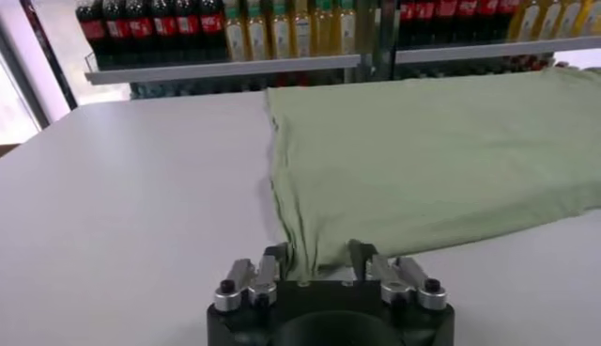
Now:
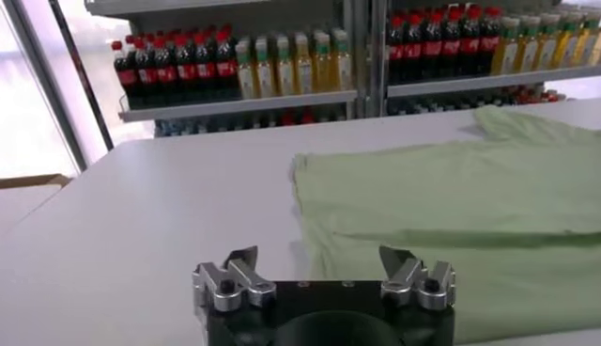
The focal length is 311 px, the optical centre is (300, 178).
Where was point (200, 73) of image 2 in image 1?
[181, 28]
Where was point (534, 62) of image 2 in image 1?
[554, 28]
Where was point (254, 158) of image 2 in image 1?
[253, 126]
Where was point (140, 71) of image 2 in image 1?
[109, 23]
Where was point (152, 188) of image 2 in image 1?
[120, 163]
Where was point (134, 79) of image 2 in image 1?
[102, 32]
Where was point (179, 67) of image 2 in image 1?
[156, 19]
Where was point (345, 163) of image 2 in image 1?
[371, 134]
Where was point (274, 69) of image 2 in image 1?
[268, 26]
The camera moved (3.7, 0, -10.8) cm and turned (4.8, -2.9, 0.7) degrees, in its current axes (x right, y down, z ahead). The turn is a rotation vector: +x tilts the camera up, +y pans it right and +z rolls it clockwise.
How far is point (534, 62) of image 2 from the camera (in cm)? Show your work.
Match in image 1: (554, 28)
Lens distortion: small
Corrected for the turn = (554, 28) rotated by (-4.8, 2.9, -0.7) degrees = (569, 50)
Shift in x = 569 - 534 = 35 px
Pixels from centre = 569 - 300 = 269 px
Depth = (focal length * move right - pixels from centre * move ahead) / shift = (311 * 3.7 - 269 * (-10.8)) / 35 = (1150.7 - (-2905.2)) / 35 = 4055.9 / 35 = 115.9 cm
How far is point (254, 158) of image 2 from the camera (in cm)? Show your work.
Match in image 1: (253, 126)
Lens distortion: small
Corrected for the turn = (253, 126) rotated by (-4.8, 2.9, -0.7) degrees = (269, 153)
Shift in x = 269 - 254 = 15 px
Pixels from centre = 269 - 300 = -31 px
Depth = (focal length * move right - pixels from centre * move ahead) / shift = (311 * 3.7 - (-31) * (-10.8)) / 15 = (1150.7 - 334.8) / 15 = 815.9 / 15 = 54.4 cm
